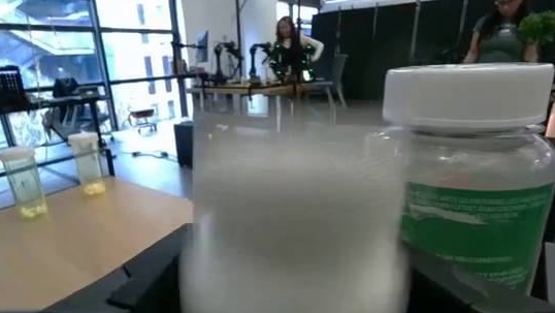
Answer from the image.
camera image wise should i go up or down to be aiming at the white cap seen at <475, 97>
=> up
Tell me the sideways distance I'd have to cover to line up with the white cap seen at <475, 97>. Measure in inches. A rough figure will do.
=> right: 2 inches
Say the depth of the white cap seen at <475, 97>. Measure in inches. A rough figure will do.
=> 4 inches
